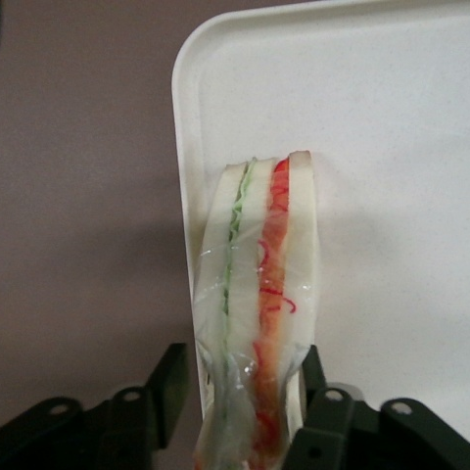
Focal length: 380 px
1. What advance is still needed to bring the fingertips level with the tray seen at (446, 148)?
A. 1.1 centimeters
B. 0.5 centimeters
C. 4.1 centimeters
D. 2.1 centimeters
C
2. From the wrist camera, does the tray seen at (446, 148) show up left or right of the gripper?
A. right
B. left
A
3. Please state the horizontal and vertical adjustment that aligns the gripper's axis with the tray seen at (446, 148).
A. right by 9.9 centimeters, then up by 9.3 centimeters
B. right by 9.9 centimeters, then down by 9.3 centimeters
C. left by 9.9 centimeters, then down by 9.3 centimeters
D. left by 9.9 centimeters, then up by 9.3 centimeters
A
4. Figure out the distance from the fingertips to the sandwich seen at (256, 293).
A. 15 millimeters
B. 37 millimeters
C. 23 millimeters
B
